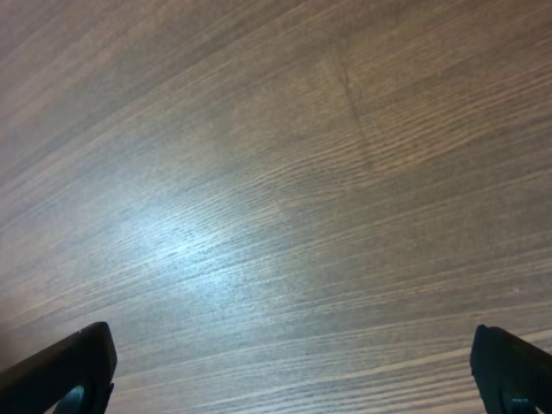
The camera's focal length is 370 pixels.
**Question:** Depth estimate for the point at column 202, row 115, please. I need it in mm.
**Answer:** 314

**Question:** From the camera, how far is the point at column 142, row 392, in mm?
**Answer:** 335

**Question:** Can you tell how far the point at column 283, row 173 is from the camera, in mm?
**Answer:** 281

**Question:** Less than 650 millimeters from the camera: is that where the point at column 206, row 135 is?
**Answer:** Yes

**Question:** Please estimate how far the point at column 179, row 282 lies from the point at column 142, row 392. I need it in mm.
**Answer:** 108

